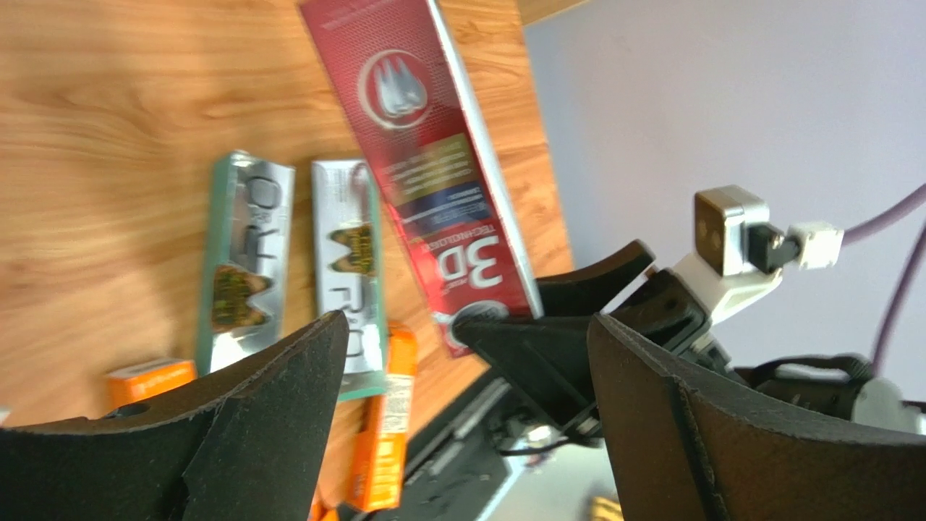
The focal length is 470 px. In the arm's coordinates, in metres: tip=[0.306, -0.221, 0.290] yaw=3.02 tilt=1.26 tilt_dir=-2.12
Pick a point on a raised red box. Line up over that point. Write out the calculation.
Raised red box: at (435, 163)
Where the gripper would land: (149, 332)
Offset right in the image ≈ 0.040 m
Offset up in the image ≈ 0.079 m
Image right, in the arm's axes = (cos(yaw), sin(yaw)) = (cos(3.02), sin(3.02)) = (-0.993, 0.121)
Image up, in the arm's axes = (-sin(yaw), cos(yaw)) = (-0.121, -0.993)
Move = offset right × image right + offset up × image up = 0.040 × (-0.993, 0.121) + 0.079 × (-0.121, -0.993) = (-0.049, -0.074) m
Target = tip + move = (0.306, -0.221) + (-0.049, -0.074) = (0.257, -0.295) m
Distance to move = √((-0.049)² + (-0.074)²) = 0.089 m
Lined up already (within 0.02 m)? 0.089 ≥ 0.02, so no
